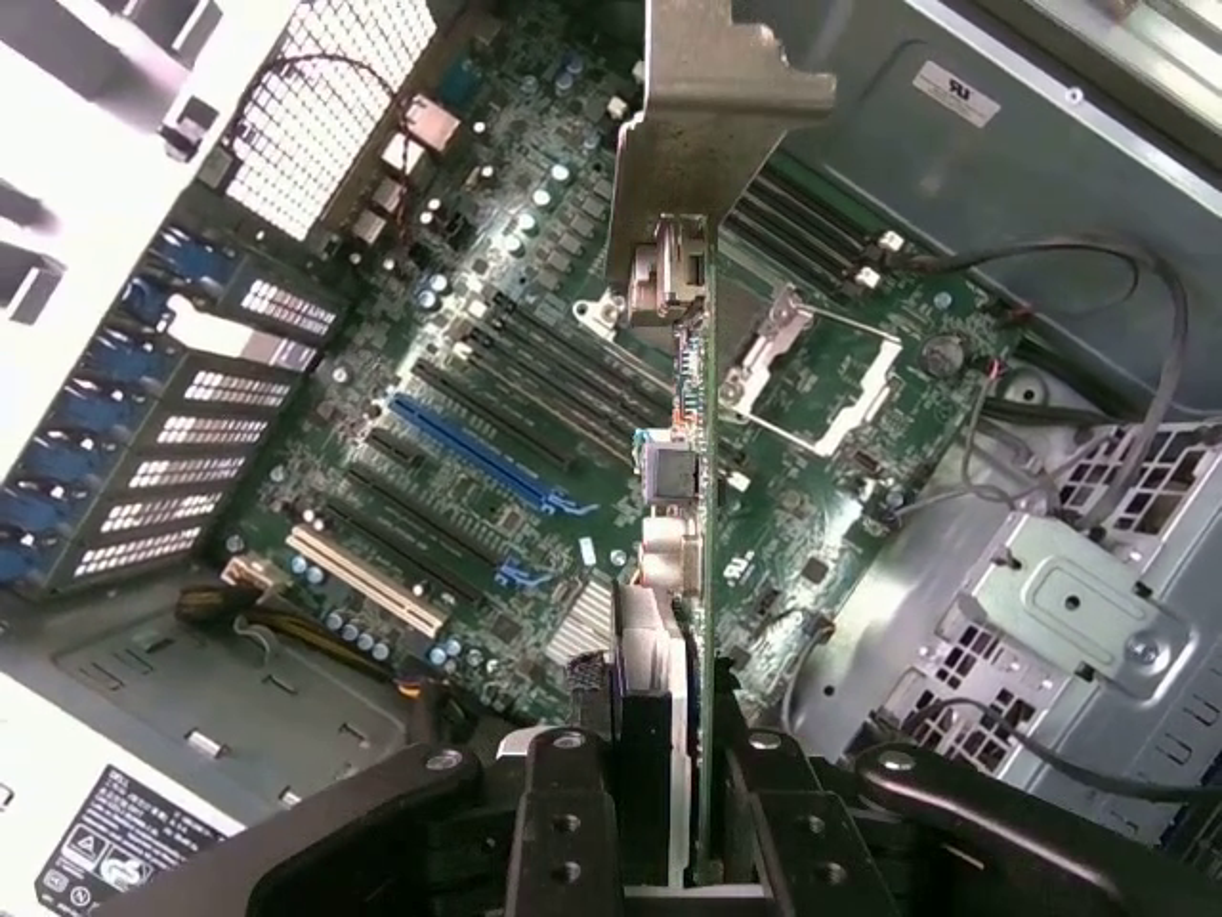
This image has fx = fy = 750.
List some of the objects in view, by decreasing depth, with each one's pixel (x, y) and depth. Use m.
1. black cable: [988, 491], 0.390 m
2. black cable: [1018, 413], 0.389 m
3. black cable: [1032, 348], 0.387 m
4. black cable: [1148, 791], 0.297 m
5. black cable: [275, 65], 0.247 m

